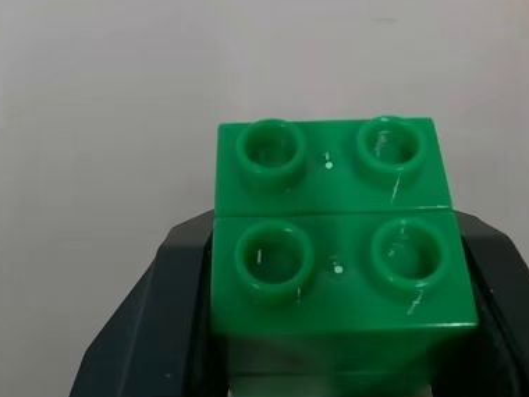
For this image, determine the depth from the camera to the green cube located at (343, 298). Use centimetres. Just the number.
6.8
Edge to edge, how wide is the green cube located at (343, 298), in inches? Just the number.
1.3
